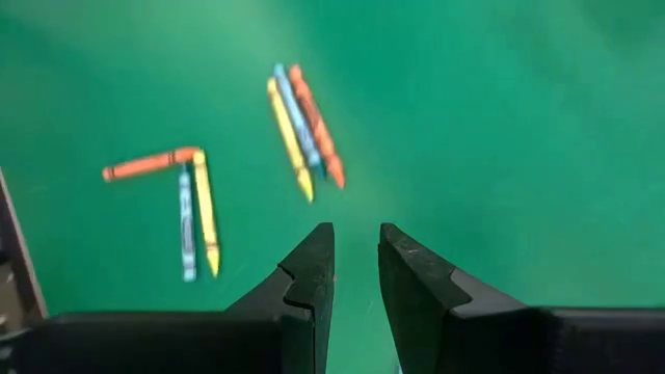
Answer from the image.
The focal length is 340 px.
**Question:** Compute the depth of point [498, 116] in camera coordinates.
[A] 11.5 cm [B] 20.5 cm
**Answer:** [B]

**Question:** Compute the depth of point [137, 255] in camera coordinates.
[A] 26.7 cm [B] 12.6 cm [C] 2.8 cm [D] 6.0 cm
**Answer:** [A]

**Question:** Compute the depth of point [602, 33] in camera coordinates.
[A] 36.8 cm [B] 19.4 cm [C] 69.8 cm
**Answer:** [B]

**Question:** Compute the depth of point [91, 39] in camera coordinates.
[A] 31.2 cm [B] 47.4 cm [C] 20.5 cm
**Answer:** [A]

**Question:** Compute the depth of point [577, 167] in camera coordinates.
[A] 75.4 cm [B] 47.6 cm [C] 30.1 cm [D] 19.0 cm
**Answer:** [D]

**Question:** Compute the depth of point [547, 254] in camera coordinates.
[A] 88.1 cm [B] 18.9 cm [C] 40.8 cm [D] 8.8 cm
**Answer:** [B]

